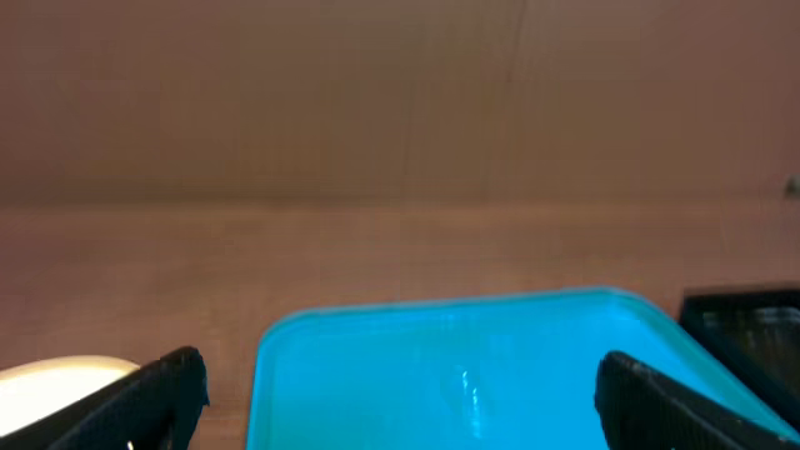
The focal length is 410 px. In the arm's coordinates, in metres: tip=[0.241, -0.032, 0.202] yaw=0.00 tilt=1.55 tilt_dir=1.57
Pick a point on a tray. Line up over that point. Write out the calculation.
Tray: at (461, 374)
Spot straight below the gripper: below the image
Error right in the image ≈ 0.073 m
Error up in the image ≈ 0.189 m
Image right, in the arm's axes = (cos(yaw), sin(yaw)) = (cos(0.00), sin(0.00)) = (1.000, 0.000)
Image up, in the arm's axes = (-sin(yaw), cos(yaw)) = (0.000, 1.000)
Move = error right * image right + error up * image up = 0.073 * (1.000, 0.000) + 0.189 * (0.000, 1.000) = (0.073, 0.189) m
New position = tip + move = (0.241, -0.032) + (0.073, 0.189) = (0.314, 0.157) m
Distance to move = sqrt(0.073^2 + 0.189^2) = 0.203 m
Lined up before the move (within 0.02 m)? 0.203 >= 0.02, so no
